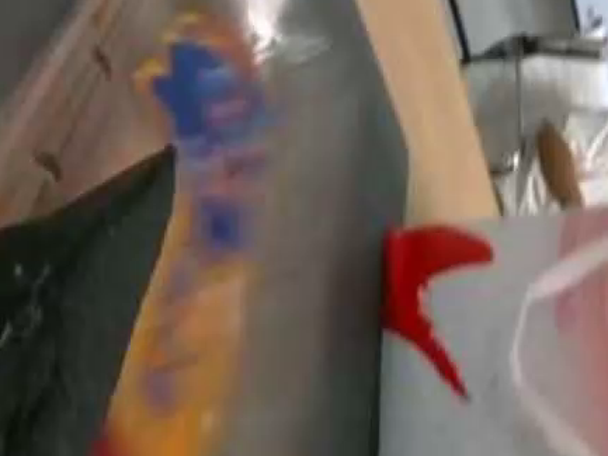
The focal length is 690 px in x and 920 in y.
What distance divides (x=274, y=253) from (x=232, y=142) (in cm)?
5.0

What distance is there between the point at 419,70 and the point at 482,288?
26.7 cm

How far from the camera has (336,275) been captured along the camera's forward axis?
41.4cm

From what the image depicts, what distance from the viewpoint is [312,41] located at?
0.423 meters

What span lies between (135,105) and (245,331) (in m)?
0.093

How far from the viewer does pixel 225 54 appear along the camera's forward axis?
330 millimetres

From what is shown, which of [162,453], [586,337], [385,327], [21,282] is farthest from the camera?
[385,327]

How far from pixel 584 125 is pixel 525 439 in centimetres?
185.4

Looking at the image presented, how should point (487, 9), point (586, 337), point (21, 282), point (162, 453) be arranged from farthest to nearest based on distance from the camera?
point (487, 9)
point (586, 337)
point (162, 453)
point (21, 282)

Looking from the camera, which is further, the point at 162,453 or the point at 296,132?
the point at 296,132

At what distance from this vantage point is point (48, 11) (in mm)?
237

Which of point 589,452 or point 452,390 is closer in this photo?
point 589,452

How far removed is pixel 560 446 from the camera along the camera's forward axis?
0.314m

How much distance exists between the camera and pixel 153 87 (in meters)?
0.281

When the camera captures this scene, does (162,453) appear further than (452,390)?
No

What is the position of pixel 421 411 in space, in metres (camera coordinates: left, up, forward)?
(-0.070, -0.081, 0.401)

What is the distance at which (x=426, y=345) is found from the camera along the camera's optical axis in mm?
421

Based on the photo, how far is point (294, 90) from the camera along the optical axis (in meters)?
0.394

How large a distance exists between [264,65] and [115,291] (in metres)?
0.269

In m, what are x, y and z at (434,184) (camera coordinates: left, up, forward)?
(-0.125, 0.031, 0.638)

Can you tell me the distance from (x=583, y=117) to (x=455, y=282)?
70.78 inches

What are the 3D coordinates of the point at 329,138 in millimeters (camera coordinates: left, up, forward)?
(-17, 43, 429)

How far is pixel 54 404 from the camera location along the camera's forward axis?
93 millimetres
